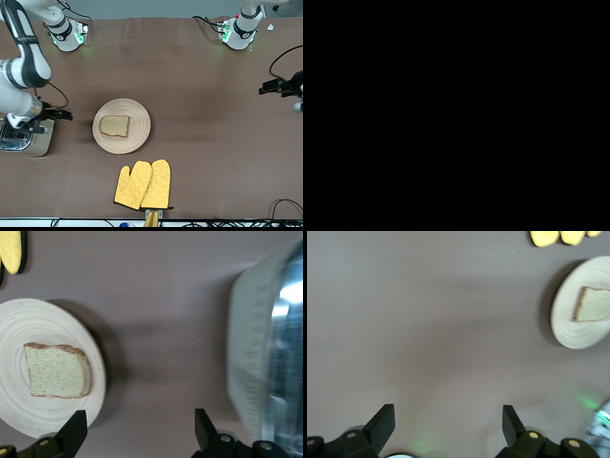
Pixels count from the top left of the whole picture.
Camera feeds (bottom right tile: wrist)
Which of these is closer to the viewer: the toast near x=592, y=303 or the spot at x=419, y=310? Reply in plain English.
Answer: That would be the spot at x=419, y=310.
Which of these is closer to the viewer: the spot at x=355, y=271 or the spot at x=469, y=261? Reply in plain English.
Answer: That would be the spot at x=355, y=271.
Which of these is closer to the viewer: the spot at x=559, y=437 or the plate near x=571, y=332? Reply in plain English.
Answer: That would be the plate near x=571, y=332.
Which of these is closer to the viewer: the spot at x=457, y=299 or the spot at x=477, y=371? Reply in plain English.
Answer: That would be the spot at x=457, y=299.
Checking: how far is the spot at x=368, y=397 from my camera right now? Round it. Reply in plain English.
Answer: Somewhere near 54 cm.
